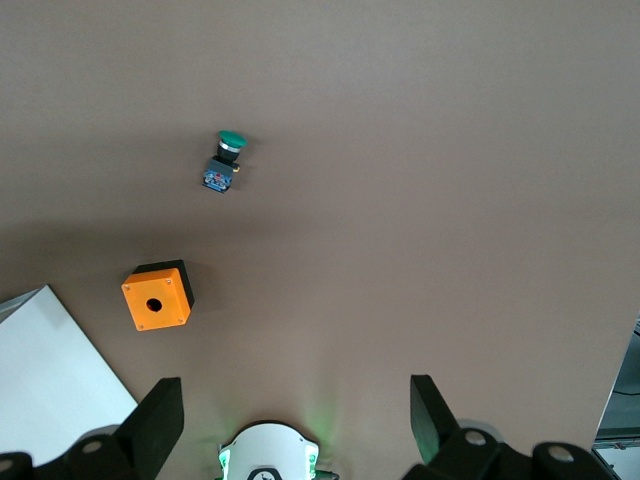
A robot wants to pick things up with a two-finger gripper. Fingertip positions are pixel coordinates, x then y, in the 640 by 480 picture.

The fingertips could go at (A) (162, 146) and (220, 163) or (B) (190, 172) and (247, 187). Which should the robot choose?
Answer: B

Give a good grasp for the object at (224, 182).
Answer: [[206, 152], [246, 169]]

